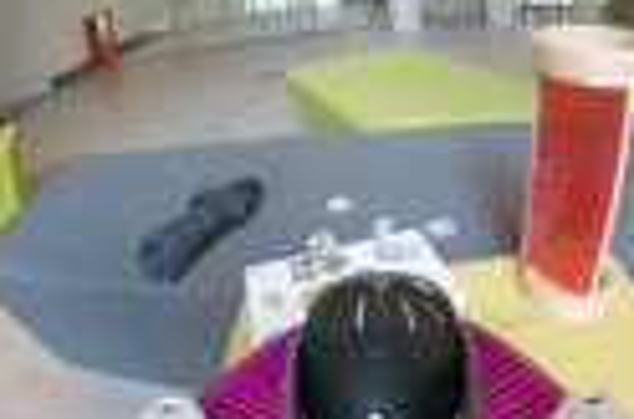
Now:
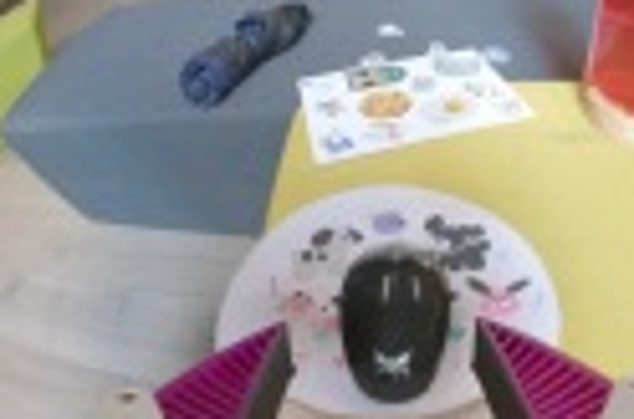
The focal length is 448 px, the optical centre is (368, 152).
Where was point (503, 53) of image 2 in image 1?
[448, 225]
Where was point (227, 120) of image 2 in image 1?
[182, 295]
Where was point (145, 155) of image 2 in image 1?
[110, 317]
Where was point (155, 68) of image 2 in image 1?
[118, 234]
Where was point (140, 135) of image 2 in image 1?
[104, 300]
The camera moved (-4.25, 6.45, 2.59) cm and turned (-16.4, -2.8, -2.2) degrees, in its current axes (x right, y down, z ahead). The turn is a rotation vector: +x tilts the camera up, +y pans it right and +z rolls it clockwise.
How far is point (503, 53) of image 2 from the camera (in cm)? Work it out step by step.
Same point in image 1: (448, 225)
Lens distortion: too large to triangulate
Estimated depth ≈ 58.8 cm
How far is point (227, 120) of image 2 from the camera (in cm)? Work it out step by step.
Same point in image 1: (182, 295)
Lens distortion: too large to triangulate
Estimated depth ≈ 55.8 cm
